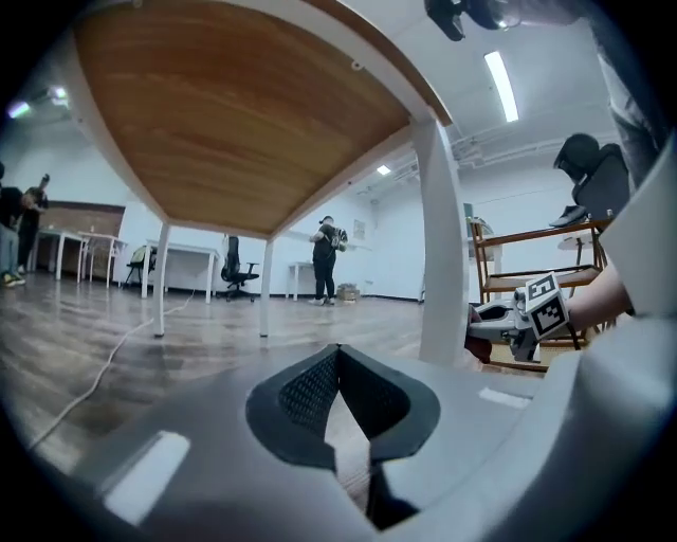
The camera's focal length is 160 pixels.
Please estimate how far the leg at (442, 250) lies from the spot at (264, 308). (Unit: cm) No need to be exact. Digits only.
112
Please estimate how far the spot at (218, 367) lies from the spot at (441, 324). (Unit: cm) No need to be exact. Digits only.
83
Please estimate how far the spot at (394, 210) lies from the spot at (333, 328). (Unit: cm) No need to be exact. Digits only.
402
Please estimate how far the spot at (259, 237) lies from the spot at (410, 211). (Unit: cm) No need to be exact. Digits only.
394
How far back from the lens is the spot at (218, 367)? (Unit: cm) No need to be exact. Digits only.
54
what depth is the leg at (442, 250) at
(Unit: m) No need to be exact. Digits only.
0.19
